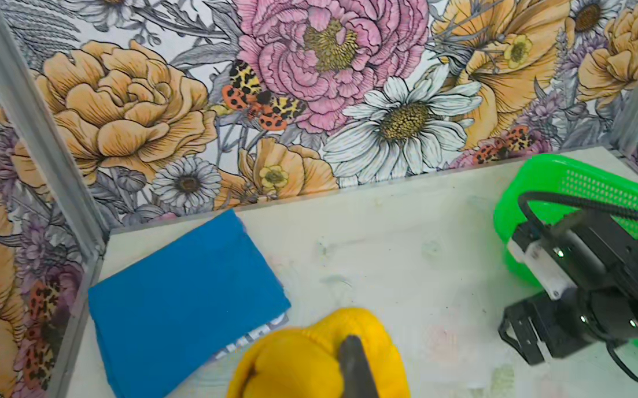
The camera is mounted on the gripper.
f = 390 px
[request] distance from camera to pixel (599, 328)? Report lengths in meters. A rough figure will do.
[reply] It's about 0.43 meters away.
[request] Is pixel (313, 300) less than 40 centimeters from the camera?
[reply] No.
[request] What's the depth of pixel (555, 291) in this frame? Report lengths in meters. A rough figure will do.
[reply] That's 0.48 meters.
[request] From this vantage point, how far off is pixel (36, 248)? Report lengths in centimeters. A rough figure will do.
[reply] Its depth is about 64 centimeters.
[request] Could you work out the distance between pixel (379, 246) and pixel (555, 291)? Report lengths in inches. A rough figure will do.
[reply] Around 12 inches.
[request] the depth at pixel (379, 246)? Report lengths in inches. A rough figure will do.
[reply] Somewhere near 29 inches.
